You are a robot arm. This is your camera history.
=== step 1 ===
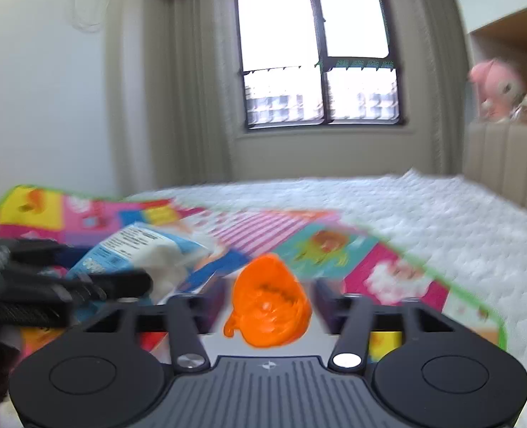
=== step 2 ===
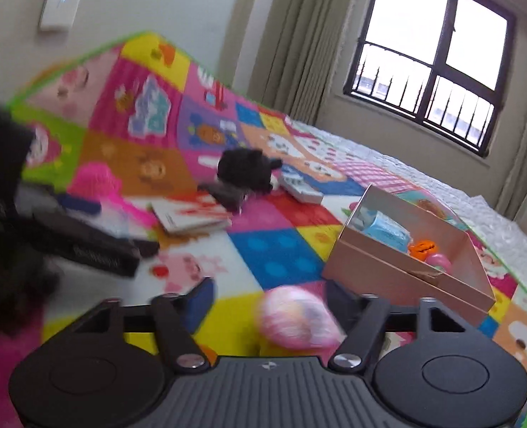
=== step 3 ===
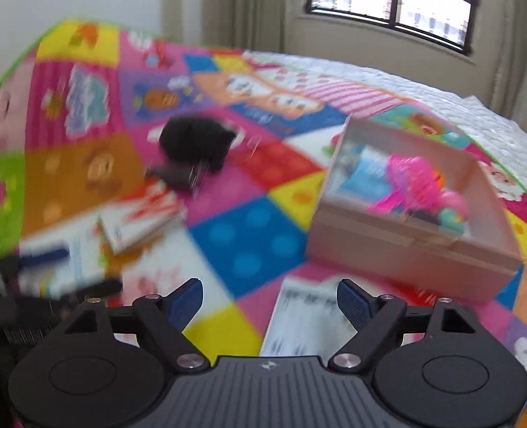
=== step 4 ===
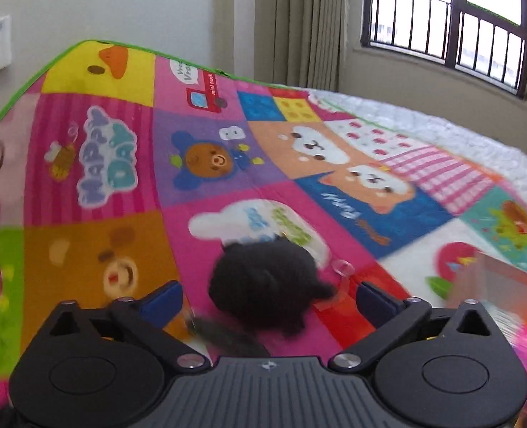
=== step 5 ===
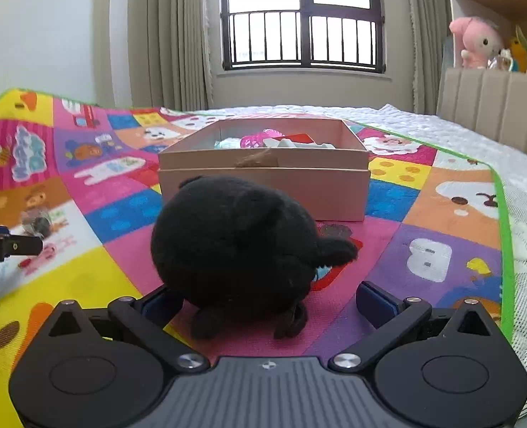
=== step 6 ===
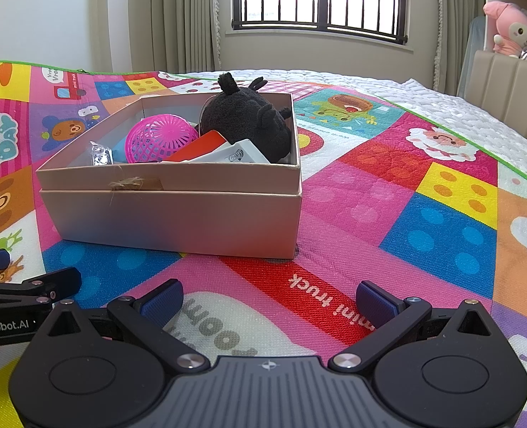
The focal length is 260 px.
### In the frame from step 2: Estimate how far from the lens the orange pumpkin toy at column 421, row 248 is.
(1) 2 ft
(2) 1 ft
2

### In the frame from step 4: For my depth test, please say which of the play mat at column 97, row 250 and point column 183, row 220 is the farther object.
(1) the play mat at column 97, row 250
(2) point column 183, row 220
2

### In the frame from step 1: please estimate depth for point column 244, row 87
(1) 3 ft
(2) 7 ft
2

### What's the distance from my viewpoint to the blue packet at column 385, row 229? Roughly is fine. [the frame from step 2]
1 ft

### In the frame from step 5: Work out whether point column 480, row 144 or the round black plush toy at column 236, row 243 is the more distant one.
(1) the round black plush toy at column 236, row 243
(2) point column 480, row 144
2

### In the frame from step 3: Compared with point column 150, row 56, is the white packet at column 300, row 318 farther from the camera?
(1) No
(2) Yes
1

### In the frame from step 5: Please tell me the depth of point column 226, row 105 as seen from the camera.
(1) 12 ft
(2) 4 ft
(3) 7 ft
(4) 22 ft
3

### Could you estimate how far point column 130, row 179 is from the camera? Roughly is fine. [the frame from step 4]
1 ft

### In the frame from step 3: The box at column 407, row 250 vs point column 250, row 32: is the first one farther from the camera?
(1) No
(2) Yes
1

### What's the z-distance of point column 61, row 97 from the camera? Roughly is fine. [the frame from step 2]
1 ft

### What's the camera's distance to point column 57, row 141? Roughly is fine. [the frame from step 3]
1 ft

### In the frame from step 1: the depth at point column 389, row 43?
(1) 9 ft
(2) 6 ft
2

